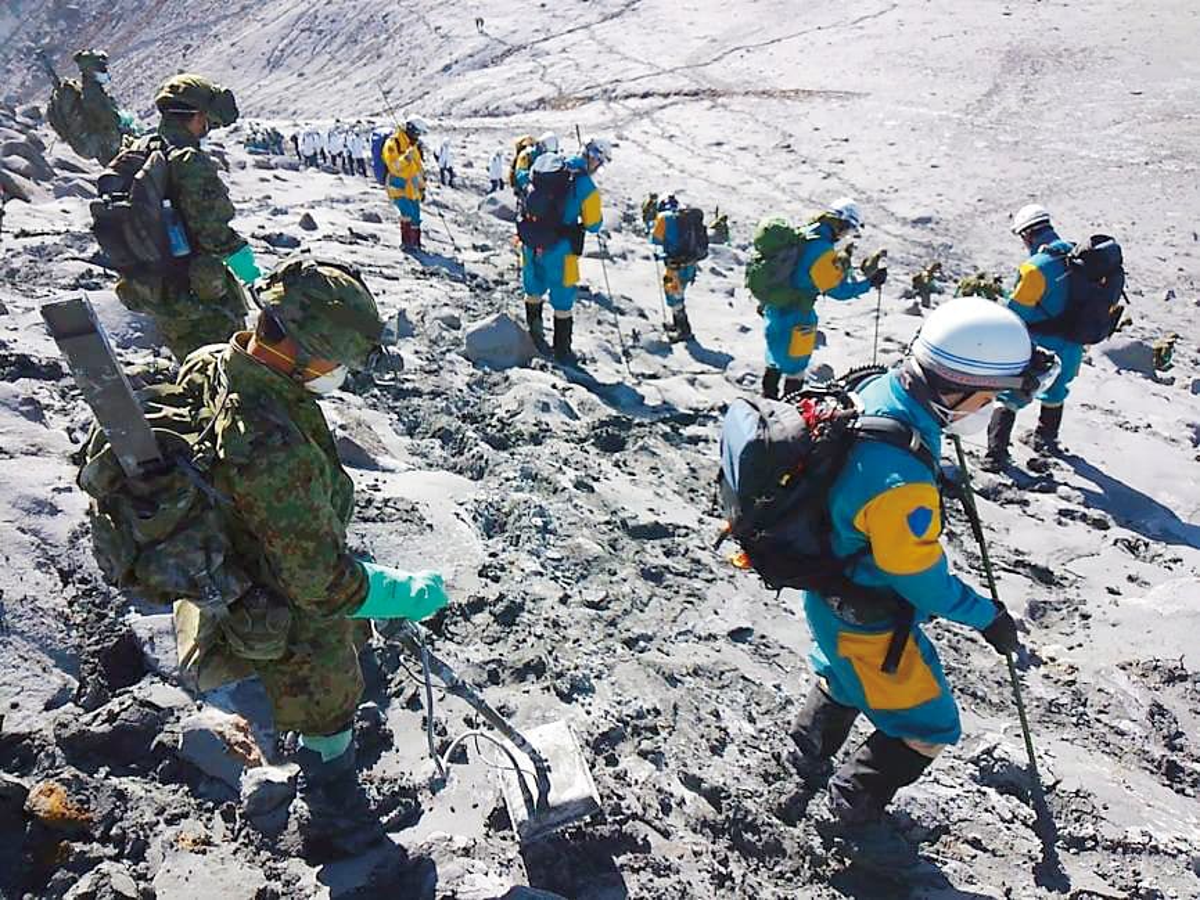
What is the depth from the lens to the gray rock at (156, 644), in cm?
384.0
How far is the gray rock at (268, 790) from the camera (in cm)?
325.6
